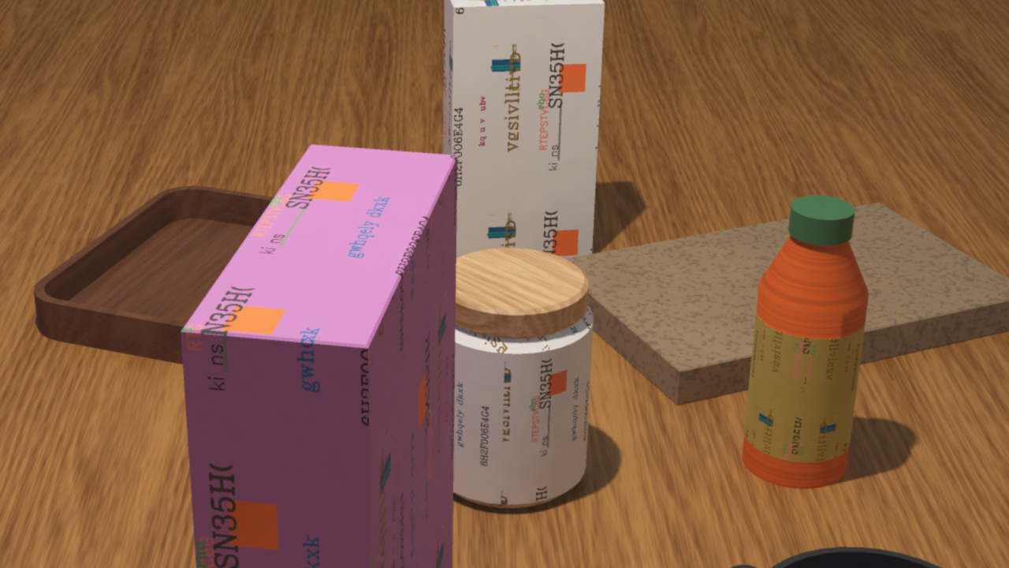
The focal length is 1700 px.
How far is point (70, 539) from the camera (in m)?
0.781
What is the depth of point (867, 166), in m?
1.232
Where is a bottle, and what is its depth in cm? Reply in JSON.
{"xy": [806, 350], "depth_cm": 80.3}
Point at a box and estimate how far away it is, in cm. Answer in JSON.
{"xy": [713, 291], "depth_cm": 98.7}
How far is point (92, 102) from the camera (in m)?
1.315
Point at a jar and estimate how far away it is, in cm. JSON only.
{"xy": [520, 376], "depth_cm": 77.7}
